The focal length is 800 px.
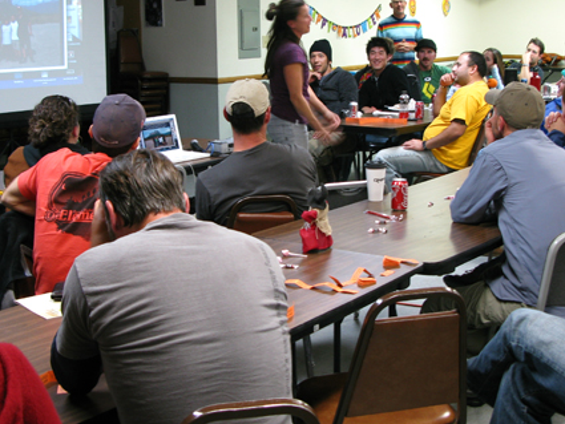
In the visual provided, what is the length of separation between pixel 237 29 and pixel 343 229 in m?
5.82

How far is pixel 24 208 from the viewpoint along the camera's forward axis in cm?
317

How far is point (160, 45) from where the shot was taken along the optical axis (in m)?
8.83

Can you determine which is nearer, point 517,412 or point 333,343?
point 517,412

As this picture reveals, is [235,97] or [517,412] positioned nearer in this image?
[517,412]

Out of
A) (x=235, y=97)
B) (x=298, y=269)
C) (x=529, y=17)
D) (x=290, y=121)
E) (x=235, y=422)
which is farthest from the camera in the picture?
(x=529, y=17)

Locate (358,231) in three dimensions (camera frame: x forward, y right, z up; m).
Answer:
(3.01, 0.29, -0.08)

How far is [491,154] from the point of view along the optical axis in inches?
113

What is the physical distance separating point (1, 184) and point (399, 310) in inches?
83.8

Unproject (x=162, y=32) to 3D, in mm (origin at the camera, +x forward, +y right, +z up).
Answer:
(8762, -1316, 1978)

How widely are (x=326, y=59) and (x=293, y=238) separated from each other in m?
5.26

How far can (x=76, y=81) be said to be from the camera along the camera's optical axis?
7879 millimetres

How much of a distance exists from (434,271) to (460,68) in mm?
3123

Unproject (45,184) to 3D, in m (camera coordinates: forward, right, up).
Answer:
(2.89, -0.84, 0.10)

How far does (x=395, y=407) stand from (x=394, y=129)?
4177 millimetres

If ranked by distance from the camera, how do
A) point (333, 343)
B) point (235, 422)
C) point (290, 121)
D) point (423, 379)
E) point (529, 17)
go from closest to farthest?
point (235, 422) < point (423, 379) < point (333, 343) < point (290, 121) < point (529, 17)

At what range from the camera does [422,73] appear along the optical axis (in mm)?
7785

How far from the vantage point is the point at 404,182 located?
3.30 m

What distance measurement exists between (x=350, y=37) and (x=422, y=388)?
330 inches

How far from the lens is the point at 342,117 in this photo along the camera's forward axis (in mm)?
6752

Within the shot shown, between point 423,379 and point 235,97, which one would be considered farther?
point 235,97

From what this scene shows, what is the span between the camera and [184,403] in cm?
159

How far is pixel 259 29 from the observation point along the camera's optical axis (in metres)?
8.71
